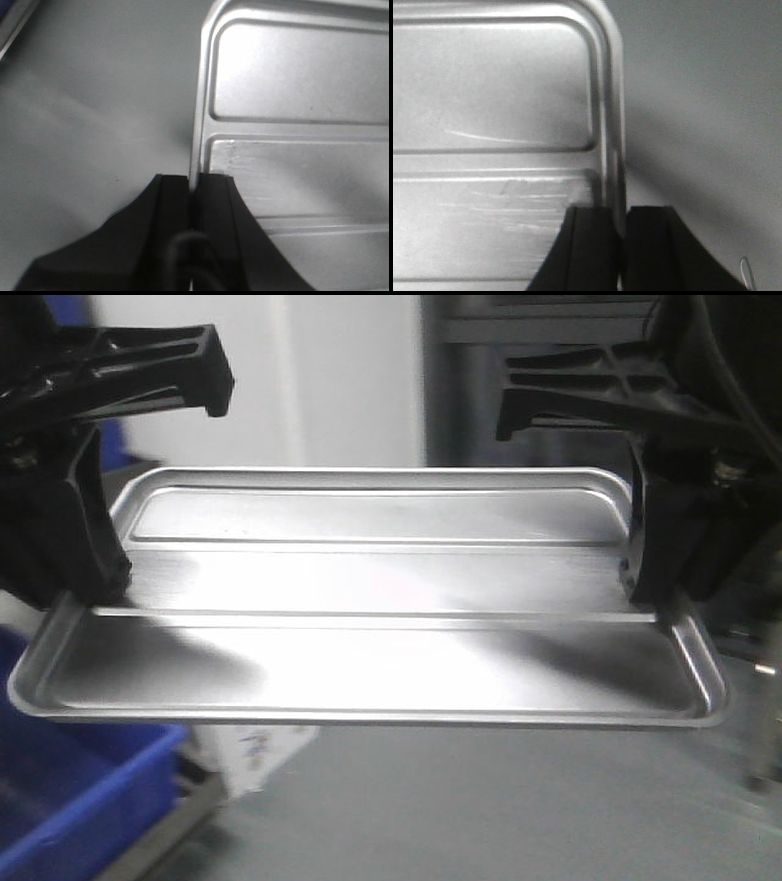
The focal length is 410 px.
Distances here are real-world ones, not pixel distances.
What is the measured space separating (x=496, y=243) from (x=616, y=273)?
0.191ft

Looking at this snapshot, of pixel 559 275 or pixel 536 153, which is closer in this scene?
pixel 559 275

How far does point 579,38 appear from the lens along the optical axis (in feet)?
0.37

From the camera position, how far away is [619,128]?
0.395 ft

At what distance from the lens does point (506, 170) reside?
5.00 inches

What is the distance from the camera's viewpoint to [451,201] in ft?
0.43

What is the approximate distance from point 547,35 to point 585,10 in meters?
0.01

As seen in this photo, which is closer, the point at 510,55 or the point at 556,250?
the point at 556,250

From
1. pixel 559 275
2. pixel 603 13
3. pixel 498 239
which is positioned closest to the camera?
pixel 559 275

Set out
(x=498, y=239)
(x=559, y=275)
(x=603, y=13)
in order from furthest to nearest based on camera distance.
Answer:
(x=498, y=239)
(x=603, y=13)
(x=559, y=275)

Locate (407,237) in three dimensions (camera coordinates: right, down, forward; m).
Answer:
(-0.057, 0.029, 0.137)

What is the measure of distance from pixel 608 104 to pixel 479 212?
0.174 feet

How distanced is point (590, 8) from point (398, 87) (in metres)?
0.06

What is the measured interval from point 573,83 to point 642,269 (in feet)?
0.18

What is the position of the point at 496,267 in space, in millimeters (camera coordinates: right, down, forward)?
(-29, 40, 138)

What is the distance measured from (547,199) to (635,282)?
2.10 inches

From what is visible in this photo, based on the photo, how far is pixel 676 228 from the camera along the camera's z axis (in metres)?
0.10

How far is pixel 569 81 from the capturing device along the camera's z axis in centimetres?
11.7

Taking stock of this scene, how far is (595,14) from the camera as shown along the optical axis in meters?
0.11

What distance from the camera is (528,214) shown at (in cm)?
13.0

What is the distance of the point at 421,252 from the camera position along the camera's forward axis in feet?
0.45

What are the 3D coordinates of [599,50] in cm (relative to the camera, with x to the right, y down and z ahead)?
(0.3, -2.7, 11.4)

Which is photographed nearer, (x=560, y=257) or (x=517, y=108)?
(x=560, y=257)
